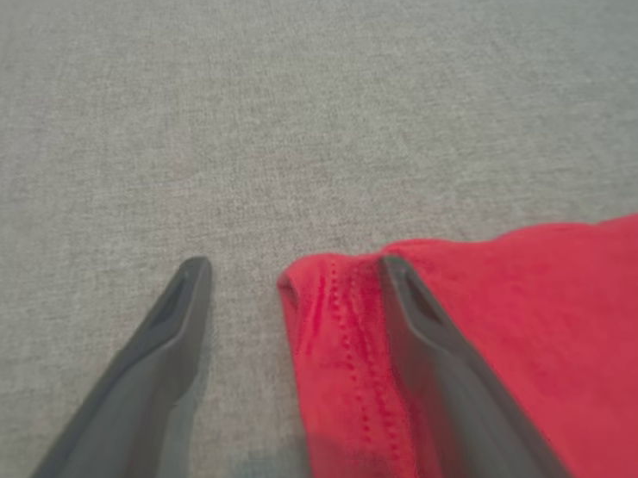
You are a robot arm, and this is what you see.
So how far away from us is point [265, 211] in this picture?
About 12.0 cm

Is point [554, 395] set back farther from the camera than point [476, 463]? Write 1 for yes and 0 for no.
1

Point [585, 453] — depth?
About 8.7 cm

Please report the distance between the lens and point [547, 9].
About 18.4 cm

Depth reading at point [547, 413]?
About 9.1 cm

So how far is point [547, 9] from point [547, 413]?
About 17.5 cm

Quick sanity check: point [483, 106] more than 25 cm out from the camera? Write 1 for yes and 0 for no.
0

